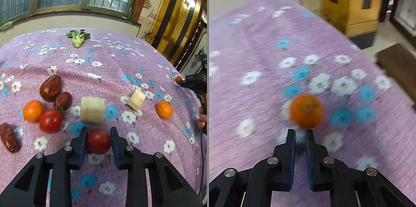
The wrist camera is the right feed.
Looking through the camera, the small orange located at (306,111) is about 4.8 inches away.
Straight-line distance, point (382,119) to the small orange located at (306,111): 3.3 inches.
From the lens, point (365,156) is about 4.8 inches away.
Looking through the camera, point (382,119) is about 5.4 inches away.
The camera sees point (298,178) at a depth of 4.5 inches.
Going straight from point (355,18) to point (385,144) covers 46.6 inches.
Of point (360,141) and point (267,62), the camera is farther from point (267,62).
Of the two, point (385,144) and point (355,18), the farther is point (355,18).
